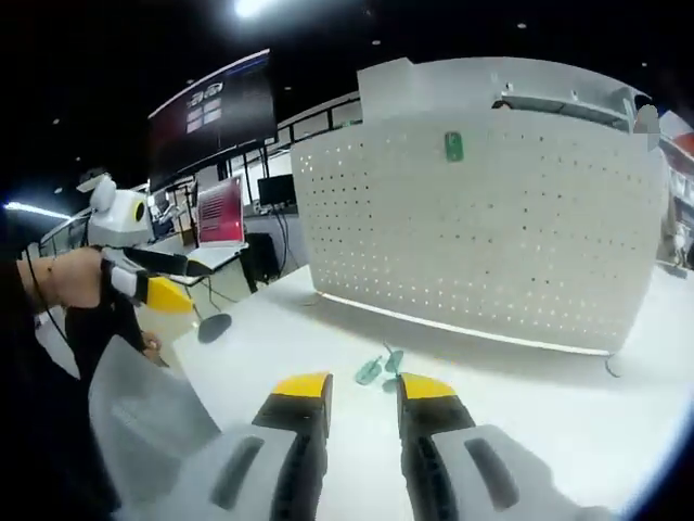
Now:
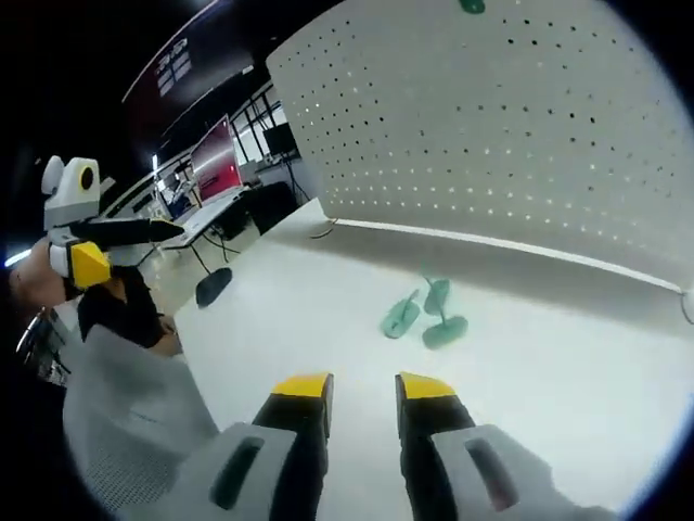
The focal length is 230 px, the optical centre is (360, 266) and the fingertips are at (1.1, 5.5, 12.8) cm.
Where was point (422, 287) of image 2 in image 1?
[384, 354]
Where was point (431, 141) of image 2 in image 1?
[408, 242]
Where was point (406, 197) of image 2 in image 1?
[381, 287]
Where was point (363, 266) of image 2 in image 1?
[342, 333]
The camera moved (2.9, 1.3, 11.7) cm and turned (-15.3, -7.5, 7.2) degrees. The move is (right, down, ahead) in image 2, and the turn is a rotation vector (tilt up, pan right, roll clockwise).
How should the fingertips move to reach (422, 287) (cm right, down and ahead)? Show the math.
In image 1: (384, 354)
Lens distortion: small
Corrected for the turn = (384, 354) rotated by (15.3, 7.5, -7.2) degrees = (419, 285)
Shift in x = 419 - 422 = -3 px, too small to triangulate
Estimated depth ≈ 25.5 cm
Right of the camera ≈ 7.1 cm
Down from the camera ≈ 2.4 cm
From the fingertips = (right, down, depth) - fingertips = (7.1, 2.4, 25.5) - (1.1, 5.5, 12.8) = (6.0, -3.1, 12.7) cm
Between the fingers? no
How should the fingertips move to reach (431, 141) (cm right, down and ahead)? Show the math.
In image 1: (408, 242)
Lens distortion: too large to triangulate
Estimated depth ≈ 23.6 cm
Right of the camera ≈ 8.4 cm
Down from the camera ≈ -14.9 cm
From the fingertips = (right, down, depth) - fingertips = (8.4, -14.9, 23.6) - (1.1, 5.5, 12.8) = (7.3, -20.4, 10.8) cm
Between the fingers? no
